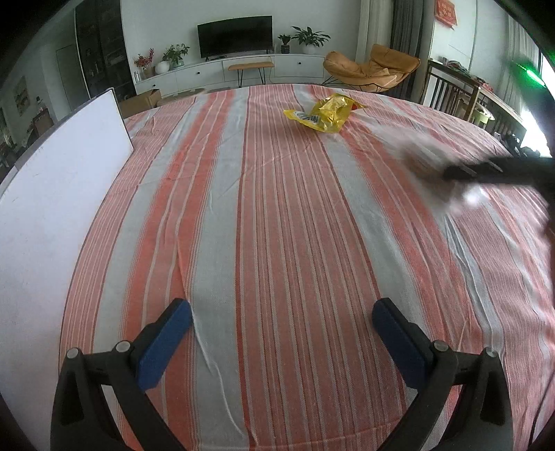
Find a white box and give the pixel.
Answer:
(52, 208)

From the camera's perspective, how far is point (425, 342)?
6.2 cm

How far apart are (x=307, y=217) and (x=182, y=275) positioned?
89 millimetres

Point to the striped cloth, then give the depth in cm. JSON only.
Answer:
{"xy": [277, 224], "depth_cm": 14.0}

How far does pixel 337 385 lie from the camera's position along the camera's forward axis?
0.273 ft

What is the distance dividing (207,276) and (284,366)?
6.5cm

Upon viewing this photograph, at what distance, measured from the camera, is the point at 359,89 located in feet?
4.223

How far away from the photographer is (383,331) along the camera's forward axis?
8.9 cm

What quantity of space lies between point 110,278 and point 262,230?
0.379ft

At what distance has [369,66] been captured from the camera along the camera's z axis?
129.2cm

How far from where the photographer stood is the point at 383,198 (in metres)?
0.157

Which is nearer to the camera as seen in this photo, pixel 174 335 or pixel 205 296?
pixel 174 335

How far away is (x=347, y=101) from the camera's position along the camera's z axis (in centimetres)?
25.3

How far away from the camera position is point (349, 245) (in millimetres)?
131

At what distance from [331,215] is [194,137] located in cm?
18.6

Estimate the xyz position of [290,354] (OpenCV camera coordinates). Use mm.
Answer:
(5, 56, 93)

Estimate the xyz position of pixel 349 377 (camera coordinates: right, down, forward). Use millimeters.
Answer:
(34, 68, 85)

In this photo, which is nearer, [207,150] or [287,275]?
[287,275]

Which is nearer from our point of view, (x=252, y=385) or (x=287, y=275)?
(x=252, y=385)
